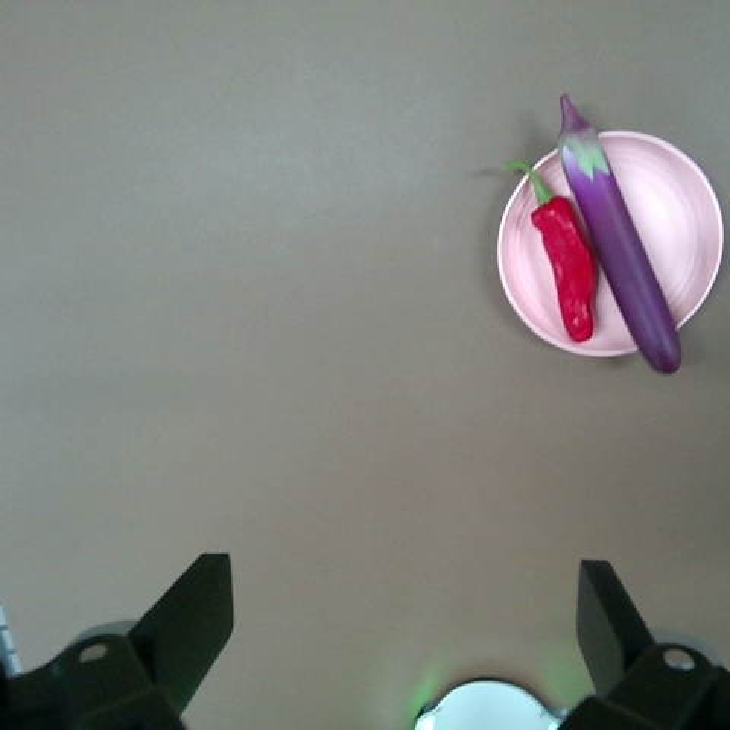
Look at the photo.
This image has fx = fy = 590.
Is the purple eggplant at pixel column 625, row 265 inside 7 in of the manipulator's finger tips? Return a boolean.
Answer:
false
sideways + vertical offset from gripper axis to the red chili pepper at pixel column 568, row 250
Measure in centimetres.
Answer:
The sideways and vertical offset from the gripper's axis to the red chili pepper at pixel column 568, row 250 is 12.0 cm to the right and 13.7 cm up.
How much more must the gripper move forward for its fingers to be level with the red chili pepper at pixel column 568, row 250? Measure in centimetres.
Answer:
Around 36.9 cm forward.
